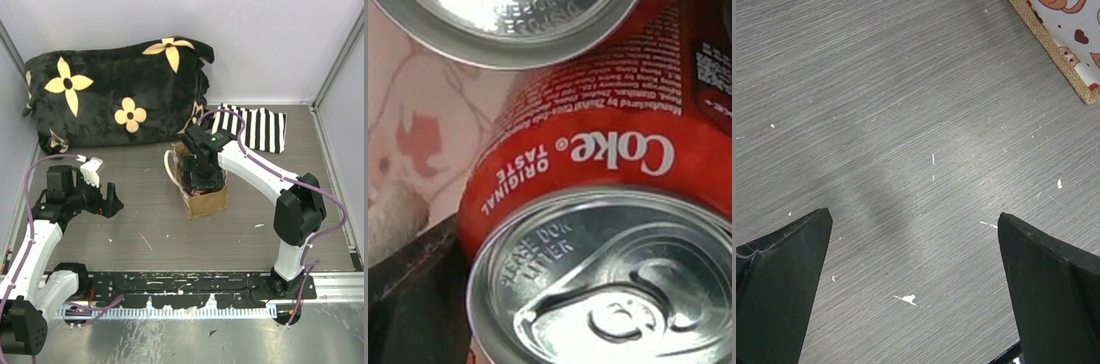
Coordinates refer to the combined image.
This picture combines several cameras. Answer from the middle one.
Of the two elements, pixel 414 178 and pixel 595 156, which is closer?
pixel 595 156

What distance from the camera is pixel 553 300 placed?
0.112 m

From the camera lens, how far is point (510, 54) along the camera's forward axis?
0.119m

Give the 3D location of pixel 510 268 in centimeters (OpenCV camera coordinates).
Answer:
(-0.6, 1.4, 11.1)

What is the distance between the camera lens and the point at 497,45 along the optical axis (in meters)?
0.118

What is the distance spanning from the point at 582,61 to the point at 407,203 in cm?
5.4

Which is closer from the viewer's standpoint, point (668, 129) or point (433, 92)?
point (668, 129)

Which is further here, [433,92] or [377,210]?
[433,92]

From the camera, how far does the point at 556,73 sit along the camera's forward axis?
12.8cm

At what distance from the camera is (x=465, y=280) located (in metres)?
0.136

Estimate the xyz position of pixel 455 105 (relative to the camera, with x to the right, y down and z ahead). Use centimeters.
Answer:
(-2.4, -2.0, 17.6)

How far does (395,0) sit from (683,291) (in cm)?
6.9

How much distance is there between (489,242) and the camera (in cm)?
10.9

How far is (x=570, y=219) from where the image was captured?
10.4cm

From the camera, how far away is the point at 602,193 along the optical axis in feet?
0.329

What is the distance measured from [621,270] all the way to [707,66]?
0.044 meters

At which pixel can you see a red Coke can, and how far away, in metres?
[624, 244], 0.105 metres

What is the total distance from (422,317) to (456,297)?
0.73 inches
